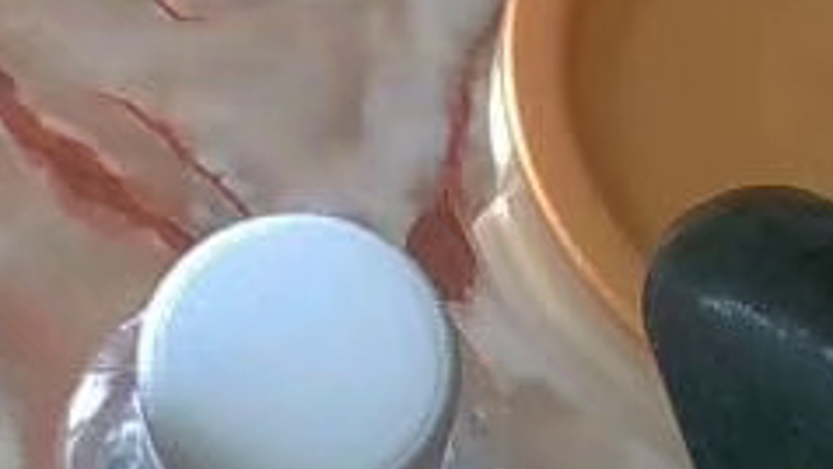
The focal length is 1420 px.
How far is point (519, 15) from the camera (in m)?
0.24
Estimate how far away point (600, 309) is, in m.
0.21
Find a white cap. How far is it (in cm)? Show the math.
Position in the image: (299, 348)
Edge pixels: (141, 383), (456, 383)
Apparent size = 456 − 141 = 315 px
Real size ≈ 2.8 cm
Distance = focal length × real size ÷ apparent size = 1420 × 2.8 ÷ 315 = 12.6 cm
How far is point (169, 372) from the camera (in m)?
0.13
